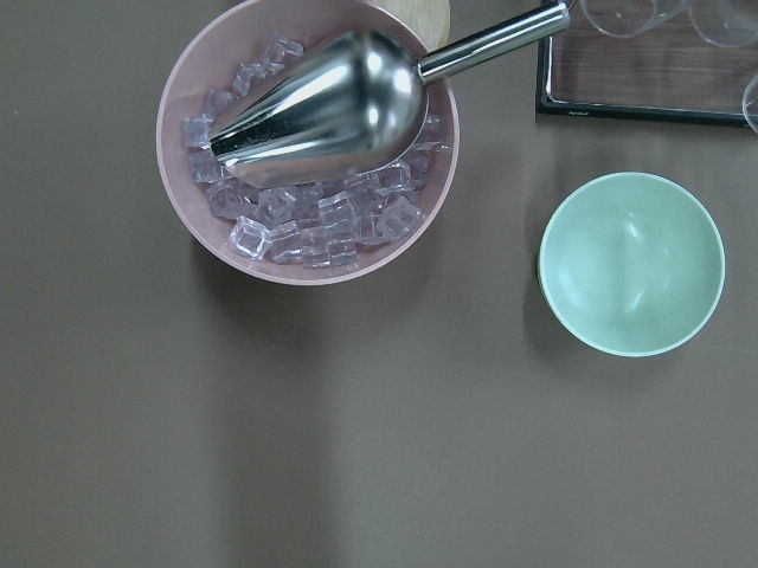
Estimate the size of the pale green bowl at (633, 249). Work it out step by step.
True size: about 13.4 cm
Edges: (567, 199), (698, 330)
Size in the image = sqrt((698 - 567)^2 + (330 - 199)^2) = 185 px
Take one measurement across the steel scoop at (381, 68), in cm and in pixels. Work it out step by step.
True size: about 7.2 cm
Edges: (355, 30), (421, 124)
Size in the image = sqrt((421 - 355)^2 + (124 - 30)^2) = 115 px
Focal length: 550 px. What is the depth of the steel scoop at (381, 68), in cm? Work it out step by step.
Depth = focal length * true size / size in the image = 550 * 7.2 / 115 = 34.4 cm
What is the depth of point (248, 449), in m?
0.442
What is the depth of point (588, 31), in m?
0.456
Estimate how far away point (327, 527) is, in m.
0.439
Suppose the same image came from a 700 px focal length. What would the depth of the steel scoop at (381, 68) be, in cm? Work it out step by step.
Depth = focal length * true size / size in the image = 700 * 7.2 / 115 = 43.8 cm
